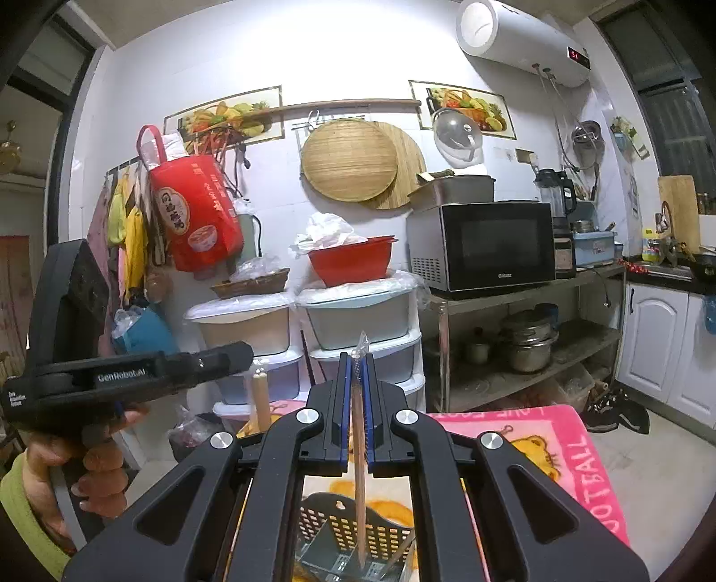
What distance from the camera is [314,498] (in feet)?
0.798

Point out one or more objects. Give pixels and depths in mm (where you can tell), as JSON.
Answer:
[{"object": "chopstick", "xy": [358, 443]}, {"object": "microwave", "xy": [488, 246], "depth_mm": 737}, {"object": "holder", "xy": [340, 533]}, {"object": "rack", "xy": [527, 287], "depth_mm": 775}, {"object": "blanket", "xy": [577, 451]}]

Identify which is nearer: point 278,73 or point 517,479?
point 517,479

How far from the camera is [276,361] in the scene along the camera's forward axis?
29.78 inches

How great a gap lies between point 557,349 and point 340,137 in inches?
52.05

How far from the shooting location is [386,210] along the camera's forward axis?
3.506ft

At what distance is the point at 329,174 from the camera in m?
0.987

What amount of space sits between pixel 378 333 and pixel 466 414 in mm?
339

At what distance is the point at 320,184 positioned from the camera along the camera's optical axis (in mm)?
988

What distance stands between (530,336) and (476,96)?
120.3 cm

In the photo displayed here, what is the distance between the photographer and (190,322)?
72.9 cm

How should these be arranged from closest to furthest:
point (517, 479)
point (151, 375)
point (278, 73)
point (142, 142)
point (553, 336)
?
point (517, 479), point (151, 375), point (142, 142), point (553, 336), point (278, 73)

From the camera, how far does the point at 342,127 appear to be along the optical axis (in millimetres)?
975

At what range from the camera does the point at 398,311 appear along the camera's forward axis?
0.781m

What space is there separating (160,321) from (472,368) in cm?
127.9

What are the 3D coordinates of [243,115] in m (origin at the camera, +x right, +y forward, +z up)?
(-0.473, 0.915, 0.758)

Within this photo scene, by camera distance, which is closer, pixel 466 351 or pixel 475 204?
pixel 475 204

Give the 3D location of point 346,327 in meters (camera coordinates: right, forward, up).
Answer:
(-0.025, 0.765, -0.091)
